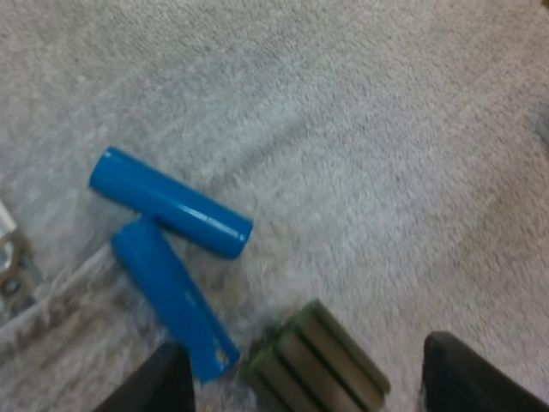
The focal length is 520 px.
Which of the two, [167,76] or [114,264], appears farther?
[167,76]

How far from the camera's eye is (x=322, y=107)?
0.260 metres

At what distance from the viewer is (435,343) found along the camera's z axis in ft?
0.327

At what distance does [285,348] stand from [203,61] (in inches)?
5.59

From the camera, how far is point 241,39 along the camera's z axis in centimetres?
26.0

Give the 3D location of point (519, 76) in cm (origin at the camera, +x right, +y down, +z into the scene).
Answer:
(13.8, -8.1, 30.9)

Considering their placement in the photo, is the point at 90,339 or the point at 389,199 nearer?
the point at 90,339

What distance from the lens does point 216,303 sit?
0.212m

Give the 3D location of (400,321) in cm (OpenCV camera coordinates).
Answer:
(5.1, 4.7, 23.4)

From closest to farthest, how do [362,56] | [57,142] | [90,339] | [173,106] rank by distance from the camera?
[90,339] < [57,142] < [173,106] < [362,56]

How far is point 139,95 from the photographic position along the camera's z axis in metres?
0.233

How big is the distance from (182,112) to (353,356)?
0.426ft

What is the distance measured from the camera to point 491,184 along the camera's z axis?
10.84 inches

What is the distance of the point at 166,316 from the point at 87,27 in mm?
137

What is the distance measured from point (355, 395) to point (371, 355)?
0.045 meters

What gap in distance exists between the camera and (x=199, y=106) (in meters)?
0.240

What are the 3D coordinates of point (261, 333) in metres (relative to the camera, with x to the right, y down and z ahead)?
(-0.010, 0.048, 0.214)

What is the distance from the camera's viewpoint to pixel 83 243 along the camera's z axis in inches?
8.05

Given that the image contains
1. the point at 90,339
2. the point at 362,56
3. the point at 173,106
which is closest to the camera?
the point at 90,339

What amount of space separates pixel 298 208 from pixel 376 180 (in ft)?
0.145

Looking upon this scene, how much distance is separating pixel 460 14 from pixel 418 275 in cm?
16.8

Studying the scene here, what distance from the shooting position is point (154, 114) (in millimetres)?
232

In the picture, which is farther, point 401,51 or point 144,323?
point 401,51
